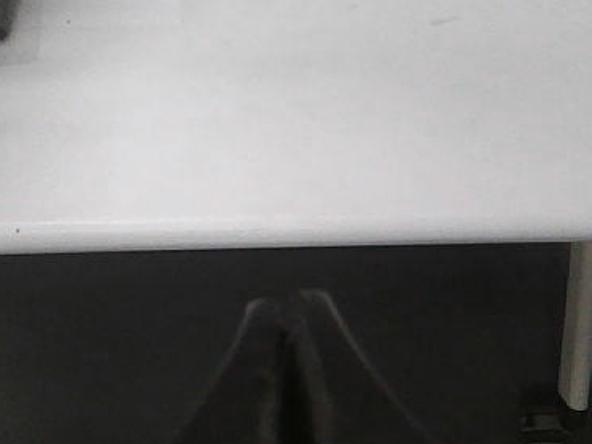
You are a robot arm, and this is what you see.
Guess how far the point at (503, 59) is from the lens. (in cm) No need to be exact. 43 cm
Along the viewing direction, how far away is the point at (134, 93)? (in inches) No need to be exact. 16 in
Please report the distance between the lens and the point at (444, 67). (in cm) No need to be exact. 42 cm
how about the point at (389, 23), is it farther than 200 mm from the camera yes
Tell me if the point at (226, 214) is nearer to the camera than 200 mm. no
